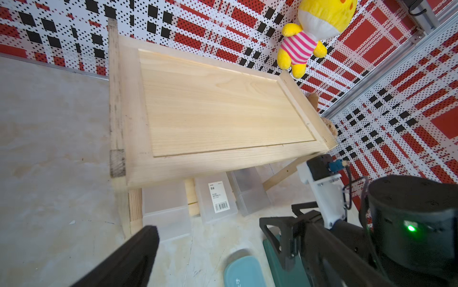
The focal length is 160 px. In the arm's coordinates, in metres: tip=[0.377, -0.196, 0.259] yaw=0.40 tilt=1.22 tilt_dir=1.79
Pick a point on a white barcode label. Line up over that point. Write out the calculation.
White barcode label: at (215, 186)
Going straight down, the gripper lands at: (165, 269)
Gap right in the image ≈ 0.059 m
Gap up in the image ≈ 0.126 m
Image right, in the arm's axes = (cos(yaw), sin(yaw)) = (cos(0.40), sin(0.40)) = (0.921, 0.389)
Image up, in the arm's axes = (-sin(yaw), cos(yaw)) = (-0.389, 0.921)
Move = gap right · image right + gap up · image up = 0.059 · (0.921, 0.389) + 0.126 · (-0.389, 0.921) = (0.005, 0.139) m
Target = tip + move = (0.377, -0.196) + (0.005, 0.139) = (0.382, -0.057) m
Length of the move = √(0.005² + 0.139²) = 0.139 m
Lined up already (within 0.02 m)? 0.139 ≥ 0.02, so no
